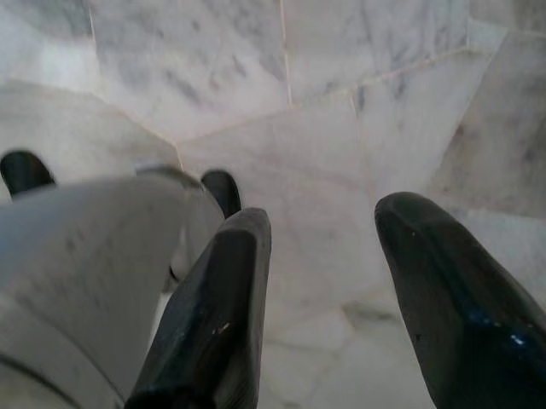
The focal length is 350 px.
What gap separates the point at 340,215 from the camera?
2.075 feet

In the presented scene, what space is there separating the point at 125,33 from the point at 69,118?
0.17 m

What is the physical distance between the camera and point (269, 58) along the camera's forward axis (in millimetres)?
579

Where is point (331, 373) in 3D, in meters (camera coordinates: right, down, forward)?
(0.120, 0.345, 0.687)

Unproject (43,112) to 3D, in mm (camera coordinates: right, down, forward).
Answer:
(-385, -153, 576)

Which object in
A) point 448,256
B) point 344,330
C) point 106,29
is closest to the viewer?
point 448,256

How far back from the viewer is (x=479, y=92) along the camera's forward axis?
0.61 m

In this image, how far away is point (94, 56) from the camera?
565 mm

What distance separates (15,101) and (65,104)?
0.08 meters

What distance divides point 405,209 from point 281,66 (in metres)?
0.55

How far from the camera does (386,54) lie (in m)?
0.59

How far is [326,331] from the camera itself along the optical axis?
0.67 m

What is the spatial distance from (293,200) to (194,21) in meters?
0.35

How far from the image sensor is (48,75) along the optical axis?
56.7 cm

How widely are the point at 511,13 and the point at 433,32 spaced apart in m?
0.14

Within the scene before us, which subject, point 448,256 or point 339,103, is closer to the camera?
point 448,256

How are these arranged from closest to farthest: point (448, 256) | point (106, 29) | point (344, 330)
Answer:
1. point (448, 256)
2. point (106, 29)
3. point (344, 330)

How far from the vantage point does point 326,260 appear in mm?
645

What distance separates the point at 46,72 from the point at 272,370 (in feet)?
2.22

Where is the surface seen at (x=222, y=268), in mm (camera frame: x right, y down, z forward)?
(-9, 12, 63)

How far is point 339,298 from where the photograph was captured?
658mm

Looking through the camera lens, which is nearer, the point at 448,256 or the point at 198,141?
the point at 448,256
